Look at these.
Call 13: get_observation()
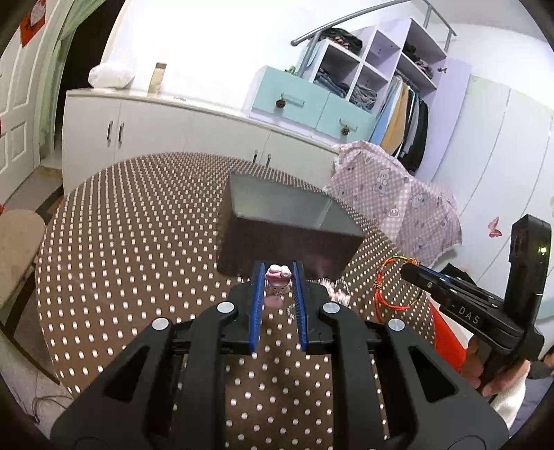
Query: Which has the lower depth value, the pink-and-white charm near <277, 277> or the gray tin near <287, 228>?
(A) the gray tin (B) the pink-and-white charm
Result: B
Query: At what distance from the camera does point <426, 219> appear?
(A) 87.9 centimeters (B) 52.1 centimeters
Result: A
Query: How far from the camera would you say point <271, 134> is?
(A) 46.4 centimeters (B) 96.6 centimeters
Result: B
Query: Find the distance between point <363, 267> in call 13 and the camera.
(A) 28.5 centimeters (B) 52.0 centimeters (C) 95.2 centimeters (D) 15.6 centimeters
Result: A
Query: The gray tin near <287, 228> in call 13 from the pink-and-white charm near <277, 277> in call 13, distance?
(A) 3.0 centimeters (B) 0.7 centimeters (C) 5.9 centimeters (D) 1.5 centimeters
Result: C
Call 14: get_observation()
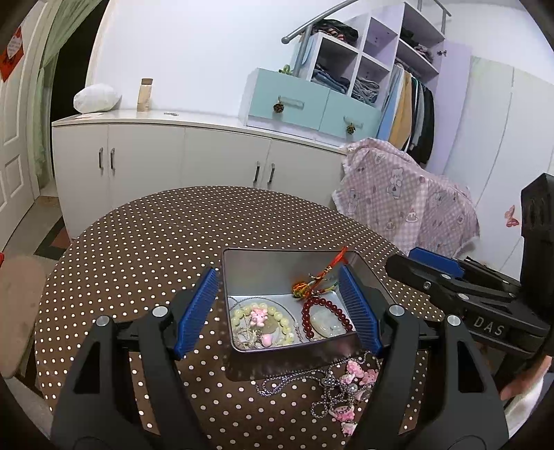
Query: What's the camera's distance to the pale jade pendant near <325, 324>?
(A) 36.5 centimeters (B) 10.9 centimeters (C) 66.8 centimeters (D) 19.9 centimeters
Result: D
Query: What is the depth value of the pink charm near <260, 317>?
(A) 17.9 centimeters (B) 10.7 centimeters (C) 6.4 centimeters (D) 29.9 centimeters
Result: A
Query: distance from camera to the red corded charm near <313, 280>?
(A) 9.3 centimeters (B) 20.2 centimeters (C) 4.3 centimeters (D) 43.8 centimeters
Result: B
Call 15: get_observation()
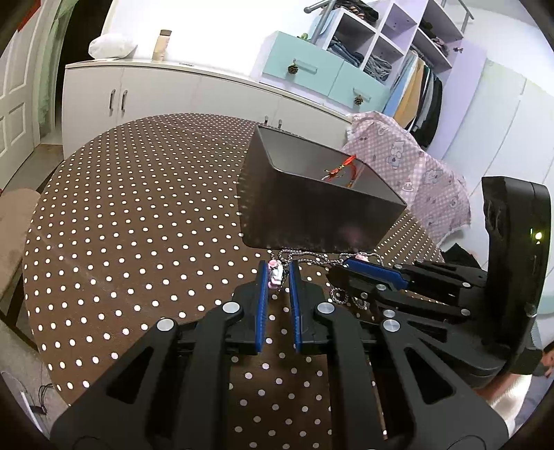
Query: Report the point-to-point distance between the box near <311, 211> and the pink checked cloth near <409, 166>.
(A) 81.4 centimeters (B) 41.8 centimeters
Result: A
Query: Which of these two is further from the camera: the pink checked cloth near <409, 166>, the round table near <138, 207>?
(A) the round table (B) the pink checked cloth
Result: B
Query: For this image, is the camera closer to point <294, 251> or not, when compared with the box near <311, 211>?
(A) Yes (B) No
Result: B
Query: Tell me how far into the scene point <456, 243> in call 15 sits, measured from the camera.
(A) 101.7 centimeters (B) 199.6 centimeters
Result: A
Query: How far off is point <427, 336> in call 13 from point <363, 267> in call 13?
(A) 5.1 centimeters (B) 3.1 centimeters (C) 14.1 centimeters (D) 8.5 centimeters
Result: C
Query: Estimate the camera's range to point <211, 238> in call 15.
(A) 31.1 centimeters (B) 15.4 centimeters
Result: B
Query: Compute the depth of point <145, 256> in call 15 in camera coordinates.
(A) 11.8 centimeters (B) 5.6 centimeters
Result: A
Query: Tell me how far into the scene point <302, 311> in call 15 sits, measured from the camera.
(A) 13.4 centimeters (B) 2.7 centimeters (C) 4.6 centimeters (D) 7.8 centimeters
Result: D
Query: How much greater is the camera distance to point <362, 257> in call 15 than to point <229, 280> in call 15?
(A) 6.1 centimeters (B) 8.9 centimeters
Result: A
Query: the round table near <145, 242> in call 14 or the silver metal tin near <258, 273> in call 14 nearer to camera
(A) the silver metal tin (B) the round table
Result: A
